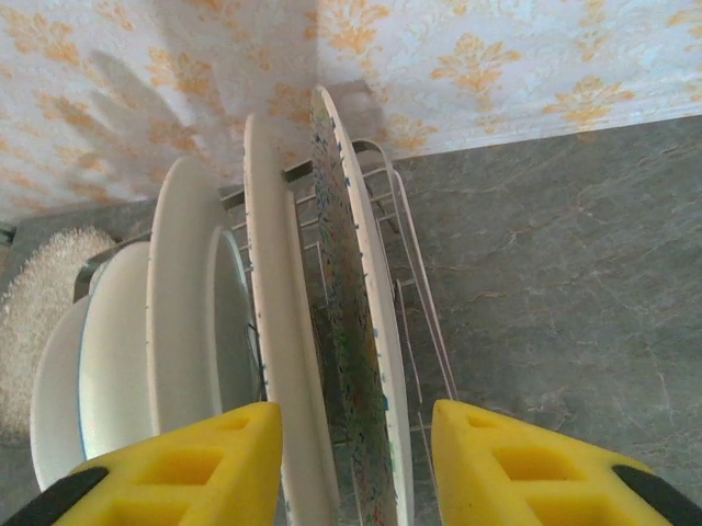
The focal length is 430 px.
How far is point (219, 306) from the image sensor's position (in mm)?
213

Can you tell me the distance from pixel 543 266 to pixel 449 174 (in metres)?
0.117

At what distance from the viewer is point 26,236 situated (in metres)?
0.654

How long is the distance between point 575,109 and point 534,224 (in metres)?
0.092

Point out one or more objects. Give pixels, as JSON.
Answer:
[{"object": "squiggle plate", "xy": [357, 329]}]

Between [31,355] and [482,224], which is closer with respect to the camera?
[482,224]

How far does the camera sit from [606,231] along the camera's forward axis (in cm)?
31.8

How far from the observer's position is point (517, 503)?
5.5 cm

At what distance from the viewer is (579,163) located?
342mm

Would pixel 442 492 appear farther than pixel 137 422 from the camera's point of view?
No

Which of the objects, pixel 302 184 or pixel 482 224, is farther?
pixel 302 184

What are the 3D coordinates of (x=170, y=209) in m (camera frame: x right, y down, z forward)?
(-0.079, -0.021, 0.183)

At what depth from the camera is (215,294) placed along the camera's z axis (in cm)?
20.3

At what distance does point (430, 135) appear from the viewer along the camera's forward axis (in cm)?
37.5

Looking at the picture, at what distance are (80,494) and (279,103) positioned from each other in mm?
338

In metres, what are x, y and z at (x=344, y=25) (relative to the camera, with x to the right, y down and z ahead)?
(-0.007, -0.151, 0.275)

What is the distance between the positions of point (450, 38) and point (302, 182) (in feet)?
0.720

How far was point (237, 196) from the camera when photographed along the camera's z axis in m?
0.331
